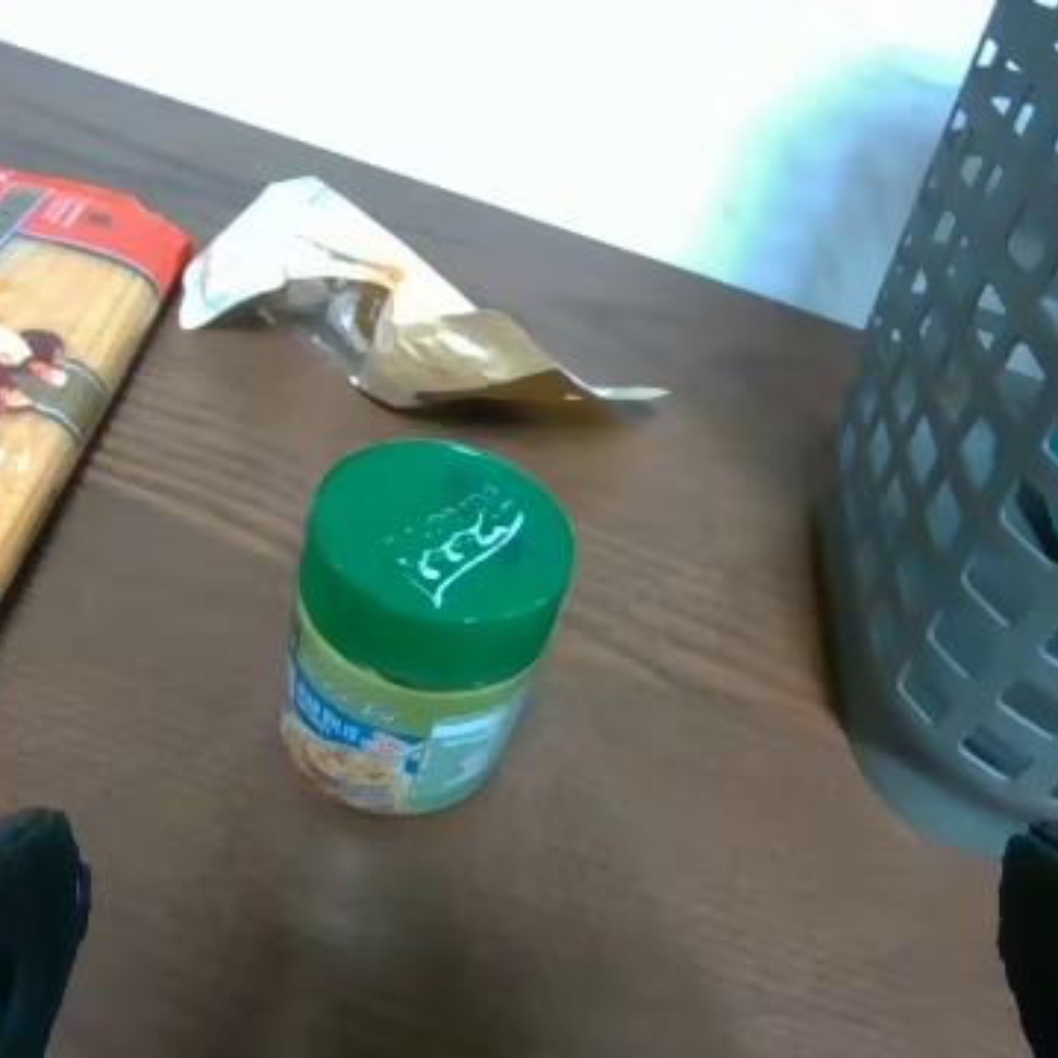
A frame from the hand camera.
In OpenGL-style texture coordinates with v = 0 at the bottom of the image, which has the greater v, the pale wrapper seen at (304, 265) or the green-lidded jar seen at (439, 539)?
the pale wrapper

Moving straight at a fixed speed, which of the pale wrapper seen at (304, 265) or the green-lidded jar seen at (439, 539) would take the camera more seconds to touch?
the pale wrapper

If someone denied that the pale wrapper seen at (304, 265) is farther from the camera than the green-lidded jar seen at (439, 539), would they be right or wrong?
wrong

